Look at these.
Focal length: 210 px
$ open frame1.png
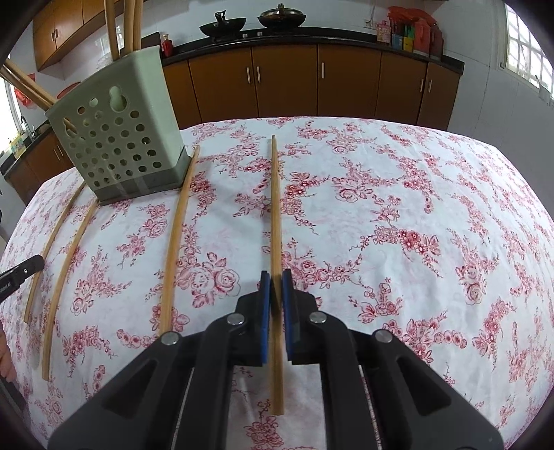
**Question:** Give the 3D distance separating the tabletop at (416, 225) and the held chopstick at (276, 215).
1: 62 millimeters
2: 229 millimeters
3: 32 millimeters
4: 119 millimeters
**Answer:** 4

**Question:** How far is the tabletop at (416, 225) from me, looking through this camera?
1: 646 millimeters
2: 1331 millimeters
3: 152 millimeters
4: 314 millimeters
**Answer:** 3

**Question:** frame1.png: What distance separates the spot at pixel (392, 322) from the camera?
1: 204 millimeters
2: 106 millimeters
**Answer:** 2

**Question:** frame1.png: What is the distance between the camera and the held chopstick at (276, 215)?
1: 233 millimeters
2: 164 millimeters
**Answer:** 2

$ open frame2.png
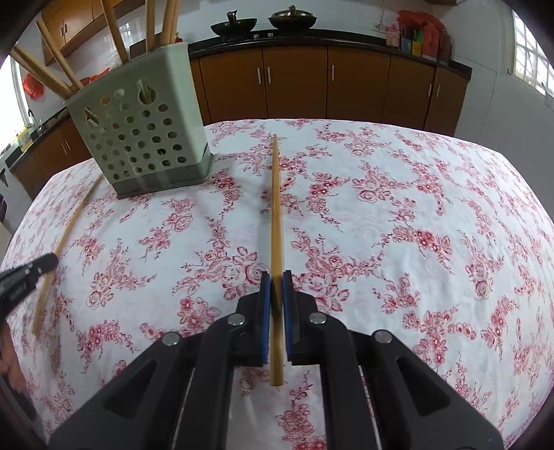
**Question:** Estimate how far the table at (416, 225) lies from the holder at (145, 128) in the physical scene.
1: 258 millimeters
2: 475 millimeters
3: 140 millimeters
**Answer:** 1

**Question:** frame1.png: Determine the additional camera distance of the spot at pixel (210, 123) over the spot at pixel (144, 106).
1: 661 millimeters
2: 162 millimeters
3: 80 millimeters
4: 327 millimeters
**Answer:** 2

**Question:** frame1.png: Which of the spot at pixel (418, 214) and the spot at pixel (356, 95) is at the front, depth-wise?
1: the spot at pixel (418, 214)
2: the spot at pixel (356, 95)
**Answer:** 1

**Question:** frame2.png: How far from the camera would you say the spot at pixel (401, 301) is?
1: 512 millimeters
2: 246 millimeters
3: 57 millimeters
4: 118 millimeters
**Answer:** 4

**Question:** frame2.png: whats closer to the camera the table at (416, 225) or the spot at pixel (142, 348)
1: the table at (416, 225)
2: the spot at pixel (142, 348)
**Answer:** 2

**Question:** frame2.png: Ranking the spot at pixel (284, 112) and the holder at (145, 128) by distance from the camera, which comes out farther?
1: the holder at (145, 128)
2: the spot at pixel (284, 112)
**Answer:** 2

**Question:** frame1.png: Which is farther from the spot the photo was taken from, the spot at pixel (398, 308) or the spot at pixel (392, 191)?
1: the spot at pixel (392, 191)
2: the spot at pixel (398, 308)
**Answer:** 1

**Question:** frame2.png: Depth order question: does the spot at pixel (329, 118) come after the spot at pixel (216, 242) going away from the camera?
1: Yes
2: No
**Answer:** 1

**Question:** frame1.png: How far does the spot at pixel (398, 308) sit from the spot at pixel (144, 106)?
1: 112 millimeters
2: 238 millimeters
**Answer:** 2

